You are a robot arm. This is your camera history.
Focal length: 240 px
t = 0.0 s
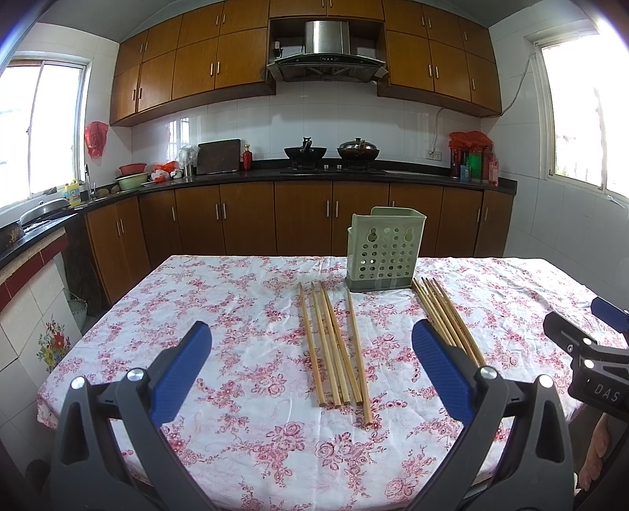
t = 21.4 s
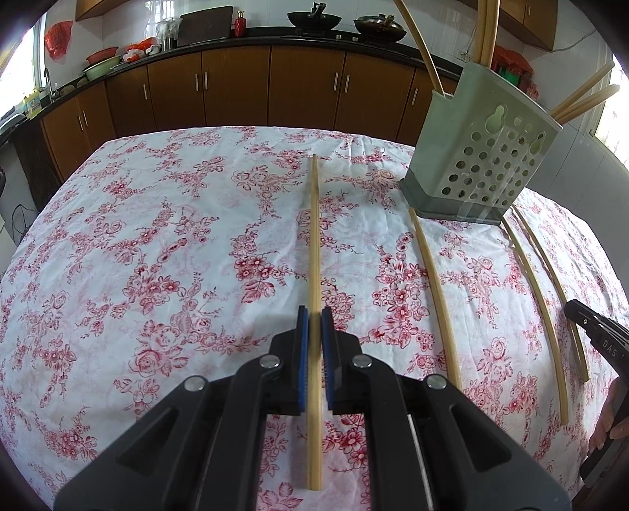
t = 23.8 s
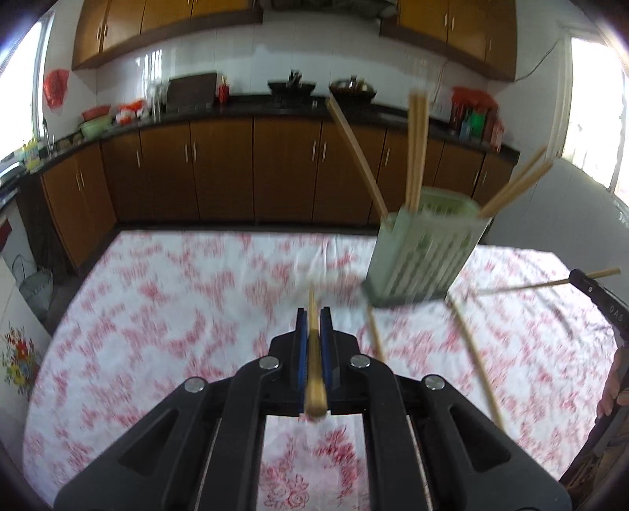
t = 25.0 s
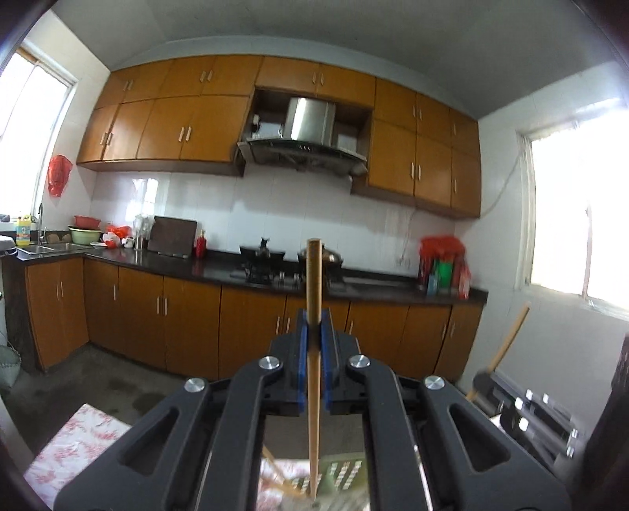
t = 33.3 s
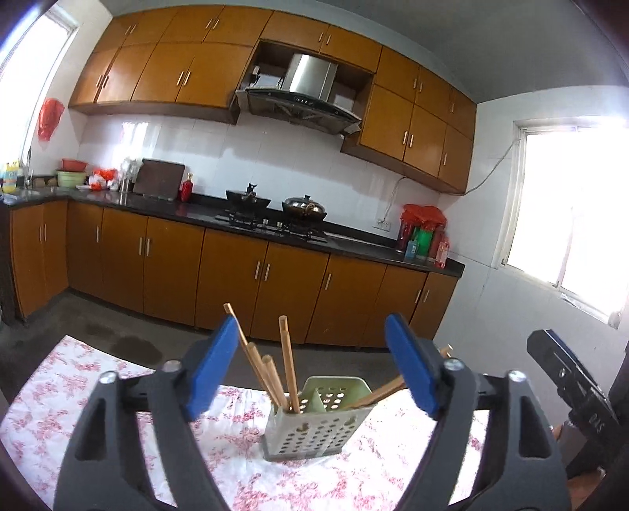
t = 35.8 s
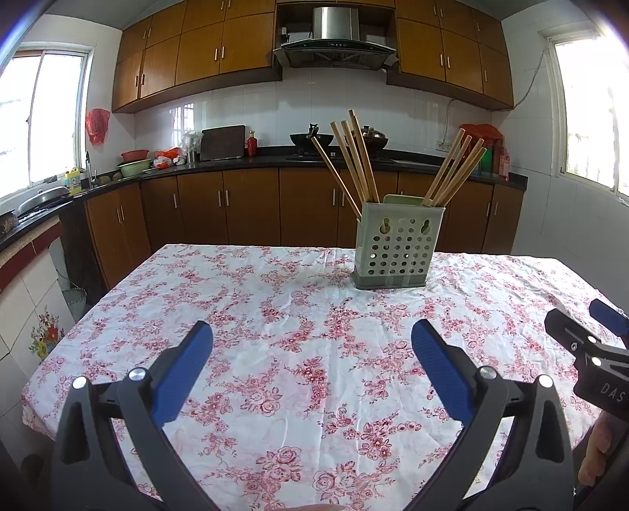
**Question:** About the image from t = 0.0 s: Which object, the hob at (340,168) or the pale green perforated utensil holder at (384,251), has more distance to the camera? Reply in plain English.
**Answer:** My answer is the hob.

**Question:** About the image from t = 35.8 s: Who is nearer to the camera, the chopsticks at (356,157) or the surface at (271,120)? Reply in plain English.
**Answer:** The chopsticks at (356,157) sits closer.

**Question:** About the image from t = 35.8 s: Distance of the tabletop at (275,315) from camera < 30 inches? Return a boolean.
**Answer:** true

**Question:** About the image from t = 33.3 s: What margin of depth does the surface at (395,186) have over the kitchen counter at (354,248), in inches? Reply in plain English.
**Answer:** That's about 17.5 inches.

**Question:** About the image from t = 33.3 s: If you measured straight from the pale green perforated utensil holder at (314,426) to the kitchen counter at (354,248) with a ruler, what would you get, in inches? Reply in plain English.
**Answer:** About 55.9 inches.

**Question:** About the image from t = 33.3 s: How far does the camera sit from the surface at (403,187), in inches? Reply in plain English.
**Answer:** About 81.9 inches from the camera.

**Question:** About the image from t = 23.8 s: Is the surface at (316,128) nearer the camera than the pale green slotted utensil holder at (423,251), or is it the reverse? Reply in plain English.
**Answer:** Going with the pale green slotted utensil holder at (423,251).

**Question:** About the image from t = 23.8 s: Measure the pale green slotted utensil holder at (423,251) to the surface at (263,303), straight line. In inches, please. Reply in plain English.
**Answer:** Around 7.9 inches, point to point.

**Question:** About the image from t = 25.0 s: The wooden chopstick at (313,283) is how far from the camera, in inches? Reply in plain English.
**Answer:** It's about 3.8 inches away.

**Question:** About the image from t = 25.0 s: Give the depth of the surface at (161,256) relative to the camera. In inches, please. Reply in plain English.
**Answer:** I'd say 62.5 inches.

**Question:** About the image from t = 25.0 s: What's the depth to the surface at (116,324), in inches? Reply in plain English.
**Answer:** Approximately 47.7 inches.

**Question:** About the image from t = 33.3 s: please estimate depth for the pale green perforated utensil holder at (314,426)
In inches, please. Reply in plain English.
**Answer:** The camera is 9.9 inches from the pale green perforated utensil holder at (314,426).

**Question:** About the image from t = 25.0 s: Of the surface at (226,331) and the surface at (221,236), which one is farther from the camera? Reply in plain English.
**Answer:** Probably the surface at (221,236).

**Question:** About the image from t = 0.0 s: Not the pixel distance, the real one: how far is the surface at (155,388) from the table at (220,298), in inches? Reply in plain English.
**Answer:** Estimated: 14.4 inches.

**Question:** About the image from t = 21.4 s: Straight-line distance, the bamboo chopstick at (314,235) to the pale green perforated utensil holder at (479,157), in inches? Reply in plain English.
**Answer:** About 5.9 inches, straight-line.

